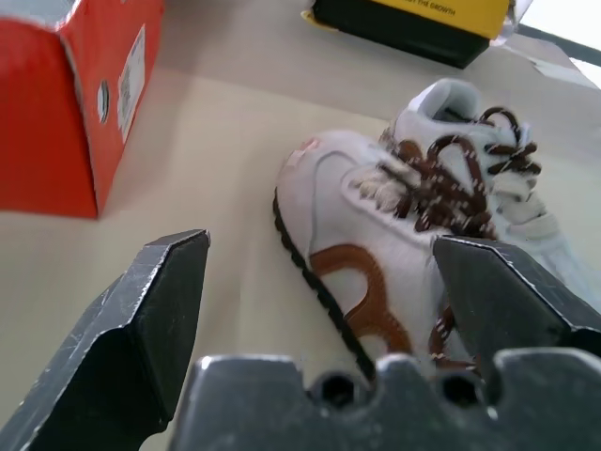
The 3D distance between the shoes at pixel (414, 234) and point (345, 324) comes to 0.045m.
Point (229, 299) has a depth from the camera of 0.145m.
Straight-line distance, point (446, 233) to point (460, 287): 0.039m.
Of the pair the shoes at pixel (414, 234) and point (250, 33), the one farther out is point (250, 33).
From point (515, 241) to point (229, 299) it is 0.125m.
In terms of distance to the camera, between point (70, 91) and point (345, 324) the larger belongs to point (345, 324).
